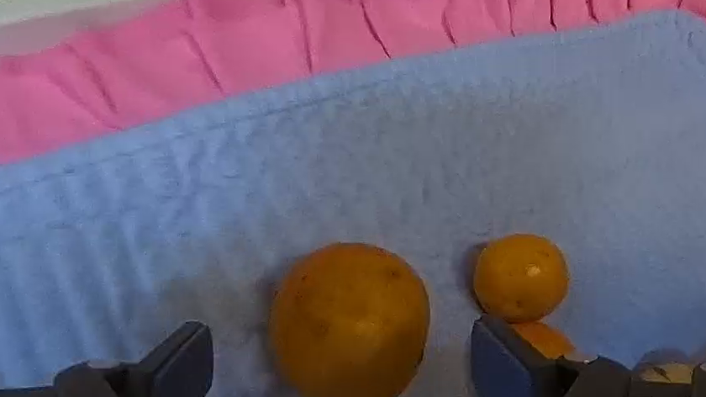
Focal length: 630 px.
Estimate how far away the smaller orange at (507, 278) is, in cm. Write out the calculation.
Actual size ≈ 3.9 cm
Edge pixels: (471, 278), (569, 278)
Size in pixels = 569 - 471 = 98 px
Depth = focal length × actual size / size in pixels = 630 × 3.9 / 98 = 25.1 cm
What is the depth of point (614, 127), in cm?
34.9
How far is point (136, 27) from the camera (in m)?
0.272
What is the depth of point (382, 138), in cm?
28.3
